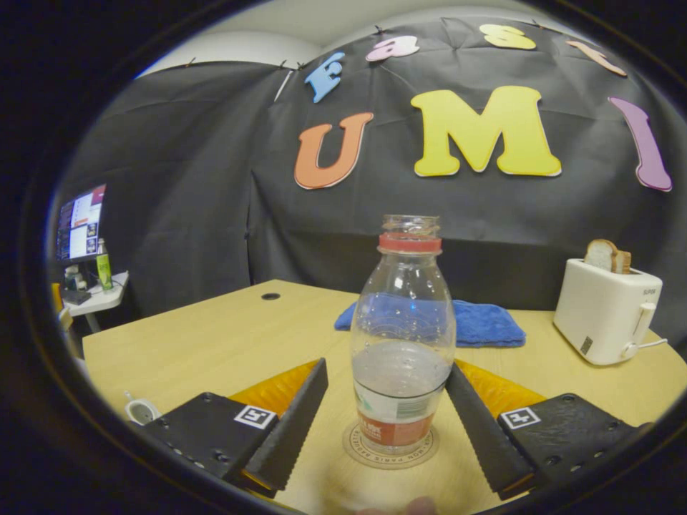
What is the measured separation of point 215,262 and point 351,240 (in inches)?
27.73

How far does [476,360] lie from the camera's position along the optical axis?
0.900 ft

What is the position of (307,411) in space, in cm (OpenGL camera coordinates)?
(-2.4, -9.1, -9.5)

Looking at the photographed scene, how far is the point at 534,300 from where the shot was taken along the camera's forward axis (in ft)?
1.258

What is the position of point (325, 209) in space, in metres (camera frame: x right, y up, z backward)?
(-0.062, 0.174, -0.722)

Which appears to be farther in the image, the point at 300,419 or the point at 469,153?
the point at 469,153

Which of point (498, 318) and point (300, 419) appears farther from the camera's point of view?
point (498, 318)

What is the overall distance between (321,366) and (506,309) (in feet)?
1.623

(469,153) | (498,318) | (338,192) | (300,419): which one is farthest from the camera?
(338,192)

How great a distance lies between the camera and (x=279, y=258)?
0.917 meters

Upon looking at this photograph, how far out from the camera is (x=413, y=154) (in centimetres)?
53.6

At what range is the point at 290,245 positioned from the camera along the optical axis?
852mm

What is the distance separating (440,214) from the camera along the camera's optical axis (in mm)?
497

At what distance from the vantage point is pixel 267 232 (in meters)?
0.967

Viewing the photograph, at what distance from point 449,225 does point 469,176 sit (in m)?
0.147

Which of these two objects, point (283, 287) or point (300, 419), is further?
point (283, 287)

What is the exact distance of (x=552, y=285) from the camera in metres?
0.347

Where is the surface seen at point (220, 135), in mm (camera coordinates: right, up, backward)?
(-679, 701, -905)

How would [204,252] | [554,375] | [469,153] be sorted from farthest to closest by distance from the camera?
[204,252]
[469,153]
[554,375]

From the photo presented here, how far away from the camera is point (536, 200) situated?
0.343 meters

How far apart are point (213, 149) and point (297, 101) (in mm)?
493

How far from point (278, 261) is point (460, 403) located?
2.942 ft

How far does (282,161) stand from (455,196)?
74.1 cm
